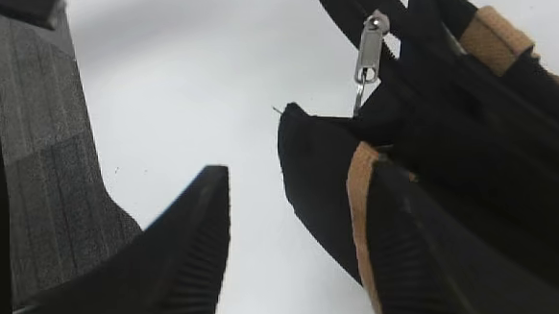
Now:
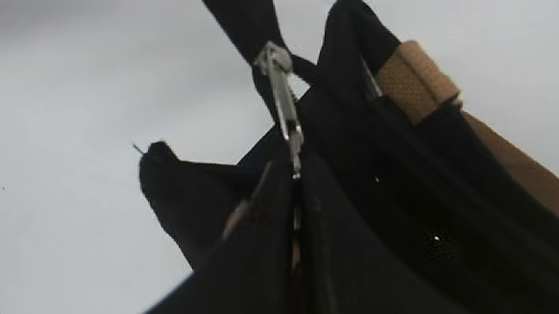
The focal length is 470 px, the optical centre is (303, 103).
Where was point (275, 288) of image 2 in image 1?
on the gripper
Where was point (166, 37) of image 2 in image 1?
[270, 40]
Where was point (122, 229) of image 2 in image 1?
[254, 200]
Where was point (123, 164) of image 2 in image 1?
[248, 148]
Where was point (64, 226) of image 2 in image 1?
hidden
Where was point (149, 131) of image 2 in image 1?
[266, 119]
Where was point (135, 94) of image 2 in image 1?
[251, 90]
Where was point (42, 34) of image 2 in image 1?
[172, 49]
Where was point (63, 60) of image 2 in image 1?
[191, 68]
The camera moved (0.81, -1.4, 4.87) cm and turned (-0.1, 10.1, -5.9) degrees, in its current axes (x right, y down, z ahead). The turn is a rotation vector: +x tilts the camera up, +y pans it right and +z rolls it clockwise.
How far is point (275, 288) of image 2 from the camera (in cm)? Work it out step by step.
Same point in image 1: it moves with the camera, so can't triangulate
Depth by eye ~ 6.8 cm
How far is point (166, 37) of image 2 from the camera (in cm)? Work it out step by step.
Same point in image 1: (270, 40)
Lens distortion: small
Corrected for the turn = (270, 40) rotated by (0.1, -10.1, 5.9) degrees = (192, 30)
Disparity in x = 192 - 166 = 26 px
Pixels from centre = 192 - 303 = -111 px
Depth = (focal length * move right - pixels from centre * move ahead) / disparity = (470 * 0.81 - (-111) * 4.87) / 26 = (380.7 - (-540.57)) / 26 = 921.27 / 26 = 35.4 cm
